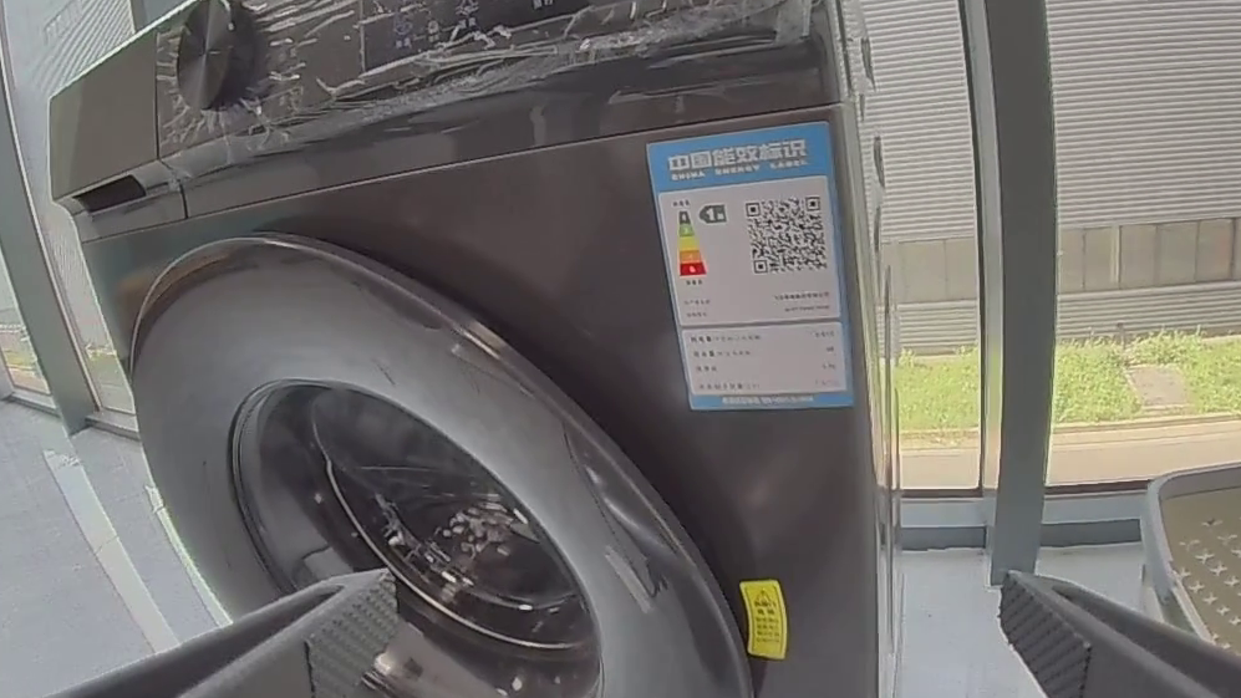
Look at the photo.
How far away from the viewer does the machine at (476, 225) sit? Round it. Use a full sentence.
The estimated depth of the machine at (476, 225) from the camera is 27 cm.
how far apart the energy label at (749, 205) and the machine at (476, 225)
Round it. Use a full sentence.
A straight line from the energy label at (749, 205) to the machine at (476, 225) would be 12 cm long.
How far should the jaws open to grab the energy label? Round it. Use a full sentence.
The true width of the energy label is 6 cm.
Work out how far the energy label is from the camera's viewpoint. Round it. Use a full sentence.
The distance between the lens and the energy label is 23 cm.
